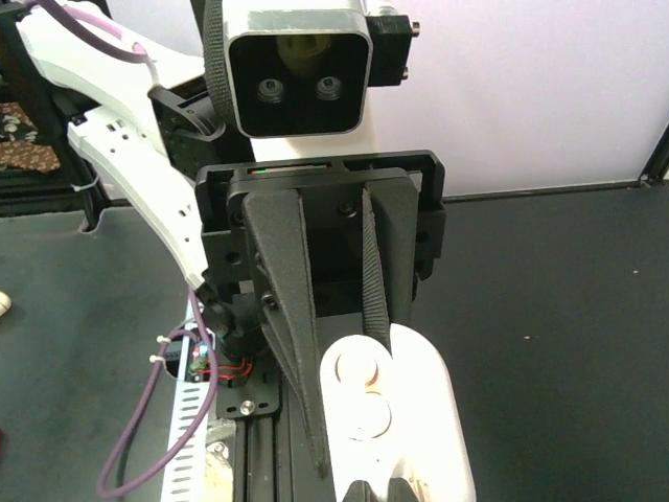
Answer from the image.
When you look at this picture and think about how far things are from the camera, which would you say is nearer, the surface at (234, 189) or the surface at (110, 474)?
The surface at (234, 189).
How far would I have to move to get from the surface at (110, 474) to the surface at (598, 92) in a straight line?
86.0 cm.
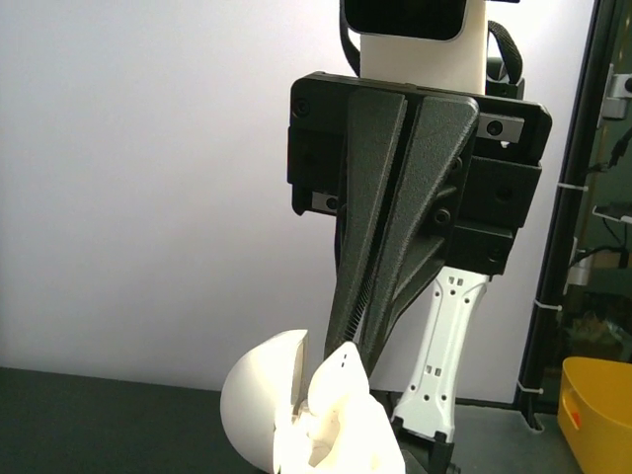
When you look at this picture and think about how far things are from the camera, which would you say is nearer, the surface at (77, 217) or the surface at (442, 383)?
The surface at (442, 383).
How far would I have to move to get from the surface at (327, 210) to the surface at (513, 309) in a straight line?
66.3 cm.
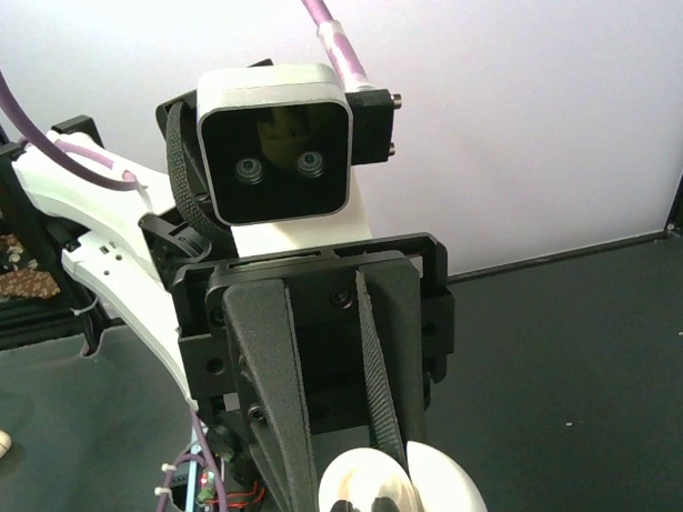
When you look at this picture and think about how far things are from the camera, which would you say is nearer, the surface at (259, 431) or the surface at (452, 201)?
The surface at (259, 431).
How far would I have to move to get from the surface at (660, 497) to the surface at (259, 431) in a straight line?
50.0 cm.
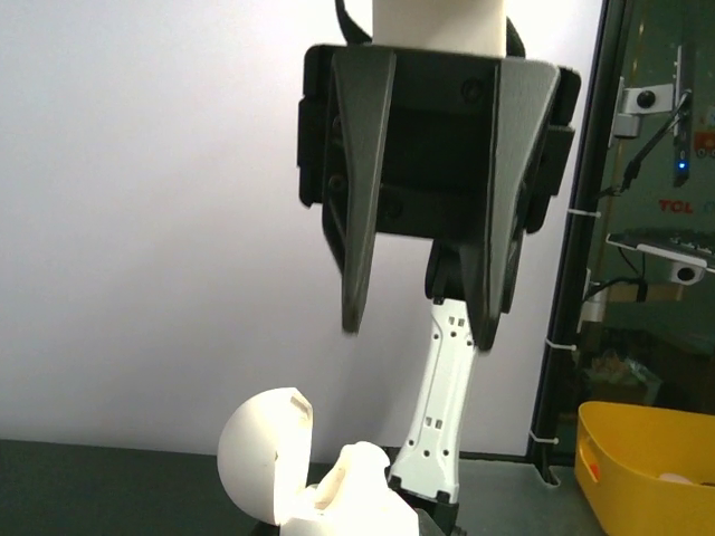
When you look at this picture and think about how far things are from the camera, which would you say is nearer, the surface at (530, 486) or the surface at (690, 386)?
The surface at (530, 486).
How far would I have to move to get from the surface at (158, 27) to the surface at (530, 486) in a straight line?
86.7 cm.
